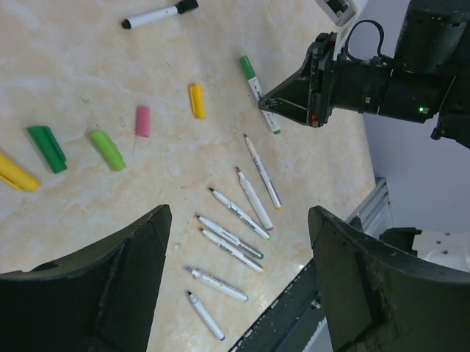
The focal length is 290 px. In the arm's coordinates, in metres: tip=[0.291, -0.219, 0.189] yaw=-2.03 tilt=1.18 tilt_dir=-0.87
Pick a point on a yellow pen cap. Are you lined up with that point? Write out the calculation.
Yellow pen cap: pixel (13, 175)
Spot straight below the gripper: (118, 215)
Offset right in the picture ≈ -0.086 m
Offset up in the picture ≈ 0.030 m
Picture right, in the arm's axes = (cos(yaw), sin(yaw)) = (cos(-2.03), sin(-2.03)) = (-0.443, -0.896)
Picture up, in the arm's axes = (-sin(yaw), cos(yaw)) = (0.896, -0.443)
Move = offset right · picture right + offset up · picture up = -0.086 · (-0.443, -0.896) + 0.030 · (0.896, -0.443) = (0.065, 0.064) m
New position = tip + move = (0.291, -0.219) + (0.065, 0.064) = (0.356, -0.155) m
Length of the move = √(0.065² + 0.064²) = 0.091 m
Lined up (within 0.02 m)? 0.091 ≥ 0.02, so no
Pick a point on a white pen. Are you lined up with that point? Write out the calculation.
White pen: pixel (203, 276)
Spot straight below the gripper: (118, 215)
Offset right in the picture ≈ 0.101 m
Offset up in the picture ≈ -0.072 m
Picture right, in the arm's axes = (cos(yaw), sin(yaw)) = (cos(-2.03), sin(-2.03)) = (-0.443, -0.896)
Picture up, in the arm's axes = (-sin(yaw), cos(yaw)) = (0.896, -0.443)
Move = offset right · picture right + offset up · picture up = 0.101 · (-0.443, -0.896) + (-0.072) · (0.896, -0.443) = (-0.109, -0.059) m
New position = tip + move = (0.291, -0.219) + (-0.109, -0.059) = (0.182, -0.278) m
Length of the move = √((-0.109)² + (-0.059)²) = 0.124 m
Lined up (within 0.02 m)? 0.124 ≥ 0.02, so no
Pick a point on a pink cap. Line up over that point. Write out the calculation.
Pink cap: pixel (142, 122)
Spot straight below the gripper: (118, 215)
Offset right in the picture ≈ 0.015 m
Offset up in the picture ≈ 0.094 m
Picture right, in the arm's axes = (cos(yaw), sin(yaw)) = (cos(-2.03), sin(-2.03)) = (-0.443, -0.896)
Picture up, in the arm's axes = (-sin(yaw), cos(yaw)) = (0.896, -0.443)
Move = offset right · picture right + offset up · picture up = 0.015 · (-0.443, -0.896) + 0.094 · (0.896, -0.443) = (0.078, -0.055) m
New position = tip + move = (0.291, -0.219) + (0.078, -0.055) = (0.369, -0.274) m
Length of the move = √(0.078² + (-0.055)²) = 0.095 m
Lined up before the move (within 0.02 m)? 0.095 ≥ 0.02, so no
